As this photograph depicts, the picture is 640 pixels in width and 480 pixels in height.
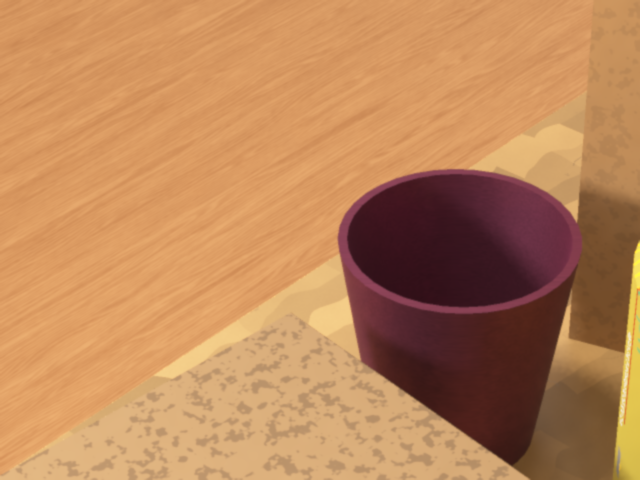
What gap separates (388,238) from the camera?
641 millimetres

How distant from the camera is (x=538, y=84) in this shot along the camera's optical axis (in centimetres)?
217.8

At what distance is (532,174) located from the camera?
77.9 cm

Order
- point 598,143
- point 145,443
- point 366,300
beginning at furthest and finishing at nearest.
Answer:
point 598,143, point 366,300, point 145,443

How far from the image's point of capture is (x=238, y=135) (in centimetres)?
210.5

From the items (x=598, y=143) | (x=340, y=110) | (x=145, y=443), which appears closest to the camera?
(x=145, y=443)

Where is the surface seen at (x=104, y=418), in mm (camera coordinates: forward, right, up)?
(557, -62, -51)

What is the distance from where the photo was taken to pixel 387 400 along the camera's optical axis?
56.1cm

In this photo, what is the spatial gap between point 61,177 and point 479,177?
1.446 m

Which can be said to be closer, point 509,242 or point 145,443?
point 145,443

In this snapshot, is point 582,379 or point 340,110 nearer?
point 582,379

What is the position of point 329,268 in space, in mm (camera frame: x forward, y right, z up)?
(731, 4, -11)

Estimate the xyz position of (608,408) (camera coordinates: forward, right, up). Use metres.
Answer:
(0.664, 0.099, -0.058)

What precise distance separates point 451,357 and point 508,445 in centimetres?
5.3

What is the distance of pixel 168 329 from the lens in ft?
6.025

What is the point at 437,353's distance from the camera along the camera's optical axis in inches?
23.37

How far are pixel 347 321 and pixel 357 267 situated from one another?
108 mm

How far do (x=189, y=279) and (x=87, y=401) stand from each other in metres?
0.198

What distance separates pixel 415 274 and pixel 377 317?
60 mm

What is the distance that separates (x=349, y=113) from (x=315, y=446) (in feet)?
5.262

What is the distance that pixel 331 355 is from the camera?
1.896 feet

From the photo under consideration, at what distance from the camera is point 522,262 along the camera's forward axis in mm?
644
